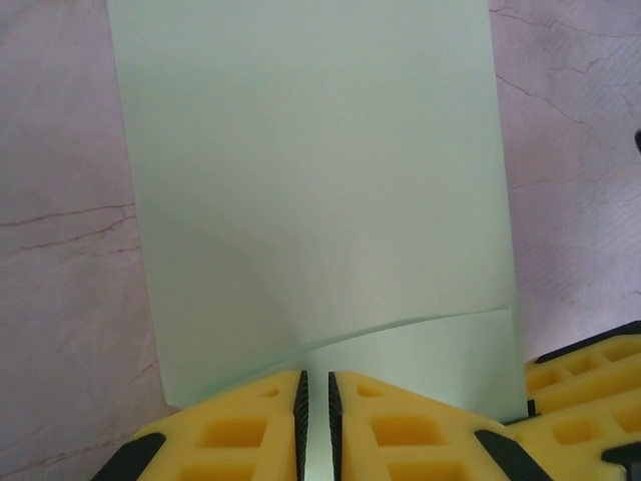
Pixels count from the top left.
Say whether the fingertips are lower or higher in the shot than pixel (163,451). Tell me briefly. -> The fingertips are higher in the shot.
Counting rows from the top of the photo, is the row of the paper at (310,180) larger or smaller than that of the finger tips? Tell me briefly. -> The row number is smaller for the paper at (310,180).
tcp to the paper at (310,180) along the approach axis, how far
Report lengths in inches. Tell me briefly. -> Along the tool axis, the paper at (310,180) sits beyond the tool tip by 0.9 inches.
